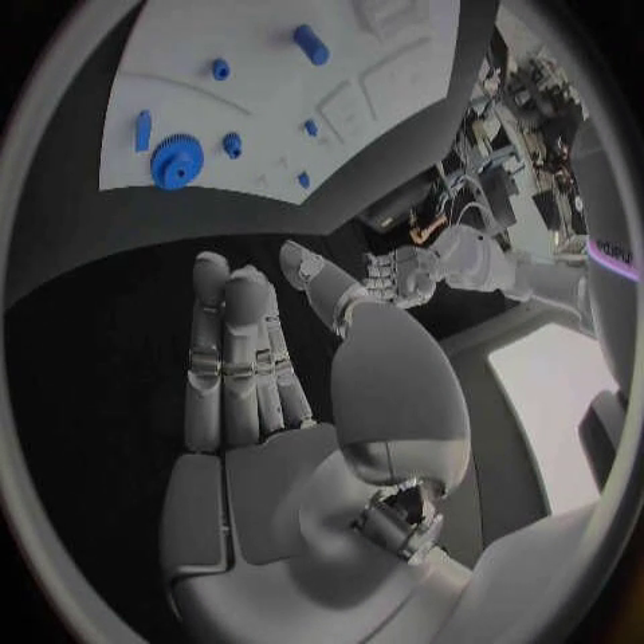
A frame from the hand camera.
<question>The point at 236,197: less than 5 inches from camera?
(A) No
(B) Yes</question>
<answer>A</answer>
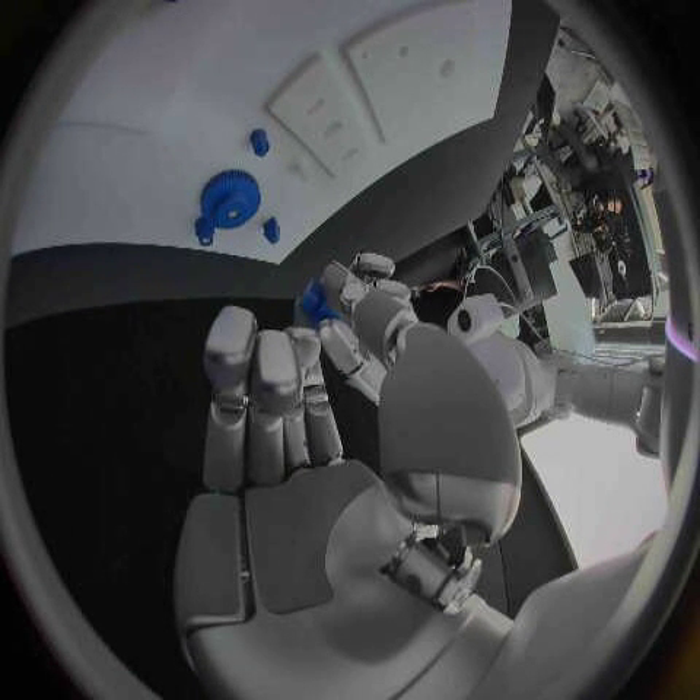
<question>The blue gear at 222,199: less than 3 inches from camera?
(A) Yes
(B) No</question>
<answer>B</answer>
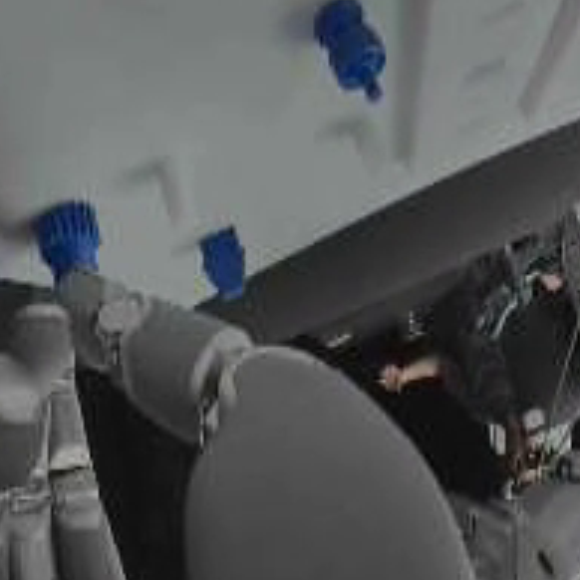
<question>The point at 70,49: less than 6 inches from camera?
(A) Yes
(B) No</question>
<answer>A</answer>
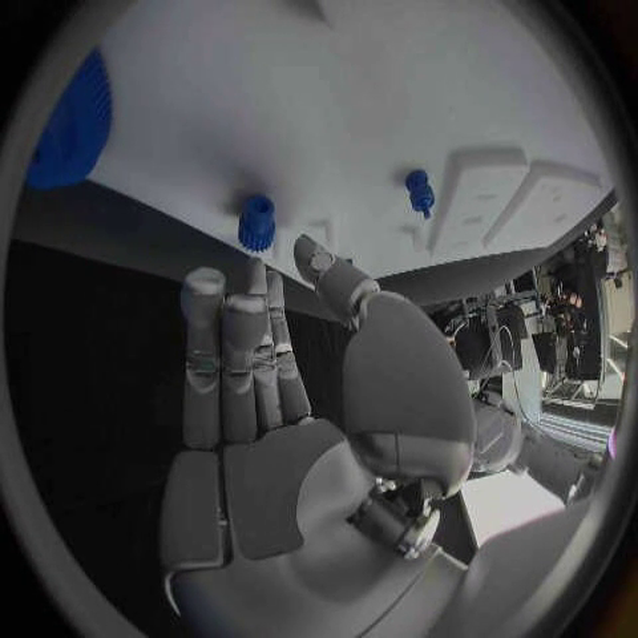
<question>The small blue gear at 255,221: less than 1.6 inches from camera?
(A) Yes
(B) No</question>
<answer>B</answer>
